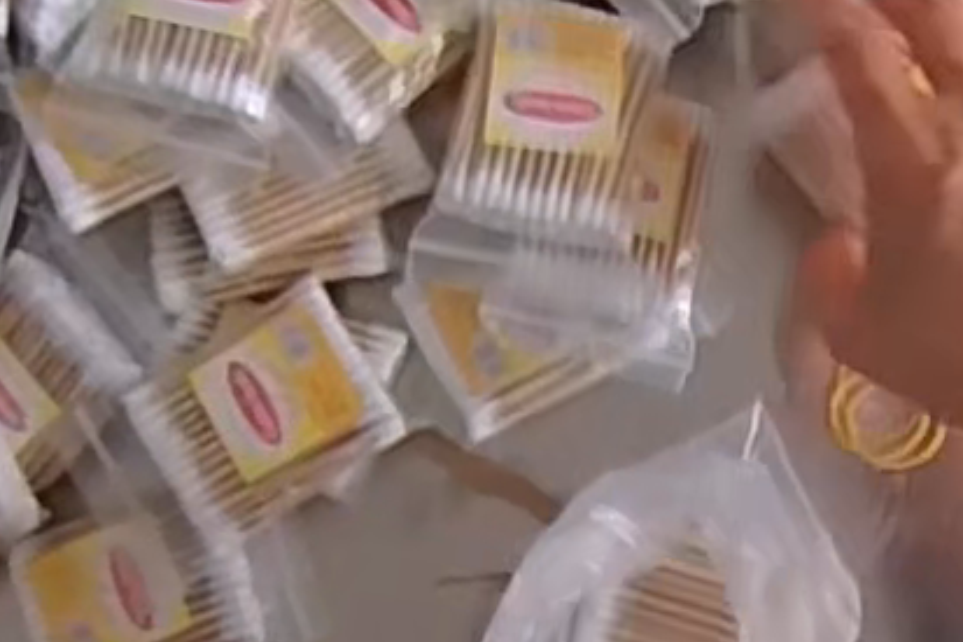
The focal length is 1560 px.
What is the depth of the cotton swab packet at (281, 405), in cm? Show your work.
Edge pixels: (162, 475), (362, 345)
Actual size ≈ 7.4 cm
Apparent size = √((362 − 162)² + (475 − 345)²) = 239 px
Depth = focal length × actual size / apparent size = 1560 × 7.4 / 239 = 48.3 cm
